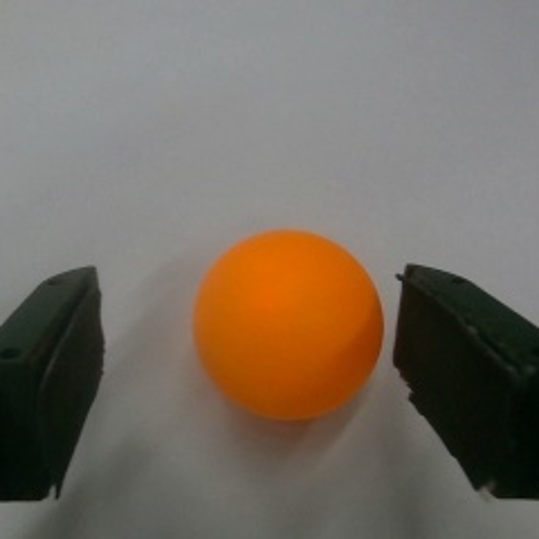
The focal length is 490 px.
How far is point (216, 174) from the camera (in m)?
0.155
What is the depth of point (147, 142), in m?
0.159
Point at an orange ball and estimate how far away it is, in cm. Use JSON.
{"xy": [290, 320], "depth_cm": 8.9}
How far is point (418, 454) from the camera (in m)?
0.112
